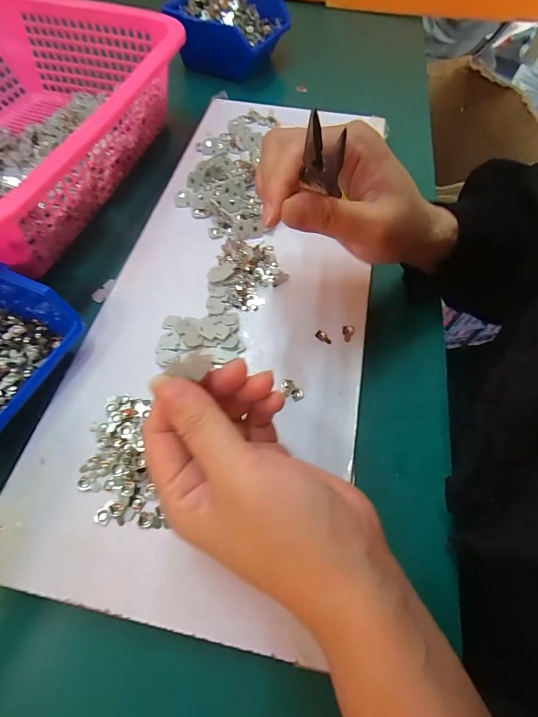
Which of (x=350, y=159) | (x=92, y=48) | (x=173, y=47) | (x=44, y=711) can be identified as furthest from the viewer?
(x=92, y=48)

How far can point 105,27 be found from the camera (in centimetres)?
38.2

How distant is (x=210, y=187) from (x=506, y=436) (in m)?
0.315

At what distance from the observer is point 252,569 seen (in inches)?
5.31

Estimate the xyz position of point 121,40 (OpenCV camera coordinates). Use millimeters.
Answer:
(-162, -349, 385)

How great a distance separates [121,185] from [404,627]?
424mm

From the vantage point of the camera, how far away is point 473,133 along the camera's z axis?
2.604 ft

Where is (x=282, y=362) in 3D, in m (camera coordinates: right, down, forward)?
(0.010, 0.003, 0.256)

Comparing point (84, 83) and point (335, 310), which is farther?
point (84, 83)

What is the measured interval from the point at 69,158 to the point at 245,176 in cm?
15.4

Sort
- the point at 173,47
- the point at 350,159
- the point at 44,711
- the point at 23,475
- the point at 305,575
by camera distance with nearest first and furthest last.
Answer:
the point at 305,575
the point at 350,159
the point at 23,475
the point at 44,711
the point at 173,47

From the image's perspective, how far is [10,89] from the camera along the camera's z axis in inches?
16.70

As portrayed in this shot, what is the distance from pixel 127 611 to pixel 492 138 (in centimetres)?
104.7

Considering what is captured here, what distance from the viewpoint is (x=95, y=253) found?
33.5 centimetres

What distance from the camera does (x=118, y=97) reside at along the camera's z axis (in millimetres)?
288

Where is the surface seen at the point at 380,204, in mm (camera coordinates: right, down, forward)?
(63, -87, 197)

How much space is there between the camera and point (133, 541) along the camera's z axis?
7.86 inches

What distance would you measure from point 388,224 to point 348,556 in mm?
165

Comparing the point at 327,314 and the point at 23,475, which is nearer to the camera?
the point at 23,475

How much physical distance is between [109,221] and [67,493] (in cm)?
26.7

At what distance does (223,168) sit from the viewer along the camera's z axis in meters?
0.350

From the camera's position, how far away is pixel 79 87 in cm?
43.6

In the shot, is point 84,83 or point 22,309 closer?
point 22,309
